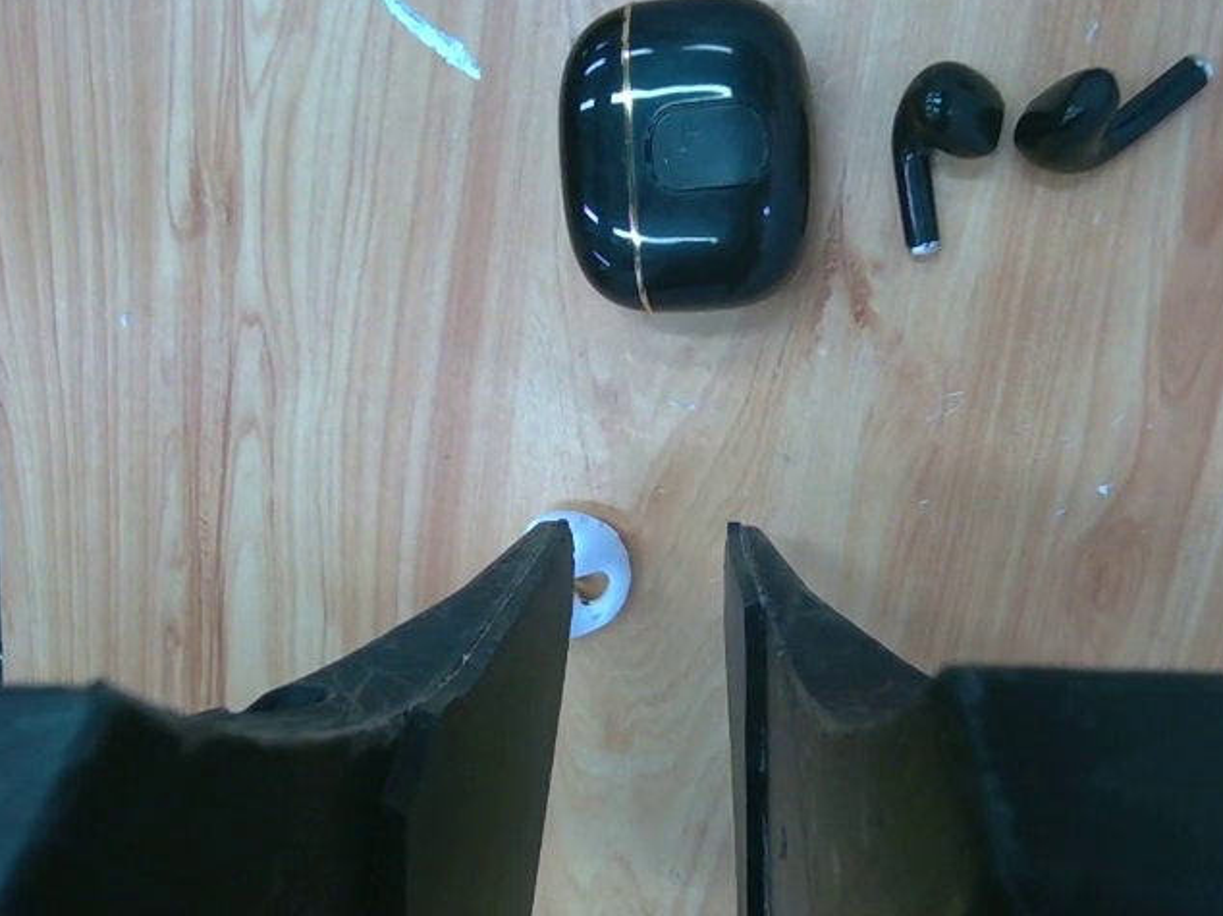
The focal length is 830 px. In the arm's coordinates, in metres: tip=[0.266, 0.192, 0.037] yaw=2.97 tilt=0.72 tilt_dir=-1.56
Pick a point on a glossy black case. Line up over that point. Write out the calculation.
Glossy black case: at (681, 85)
Where the gripper would land: (664, 513)
Error right in the picture ≈ 0.008 m
Error up in the picture ≈ 0.078 m
Picture right, in the arm's axes = (cos(yaw), sin(yaw)) = (cos(2.97), sin(2.97)) = (-0.985, 0.171)
Picture up, in the arm's axes = (-sin(yaw), cos(yaw)) = (-0.171, -0.985)
Move = error right × picture right + error up × picture up = 0.008 × (-0.985, 0.171) + 0.078 × (-0.171, -0.985) = (-0.021, -0.075) m
Goal = tip + move = (0.266, 0.192) + (-0.021, -0.075) = (0.245, 0.117) m
Length of the move = √((-0.021)² + (-0.075)²) = 0.078 m
Already lined up (within 0.02 m)? 0.078 ≥ 0.02, so no
